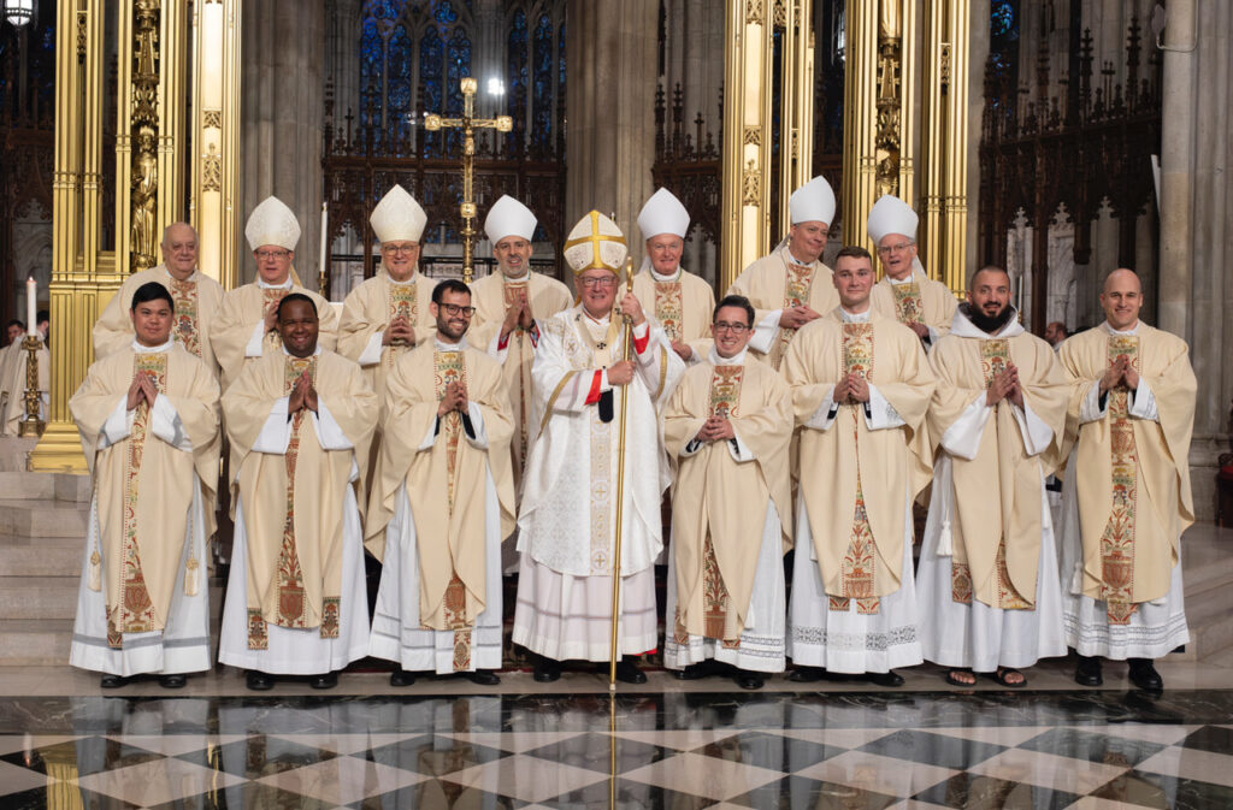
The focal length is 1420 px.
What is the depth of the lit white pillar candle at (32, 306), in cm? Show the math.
Edges: (31, 276), (31, 336)
Real size ≈ 38.1 cm
Size in pixels = 336 − 276 = 60 px
Depth = focal length × real size / size in pixels = 1420 × 38.1 / 60 = 901.7 cm
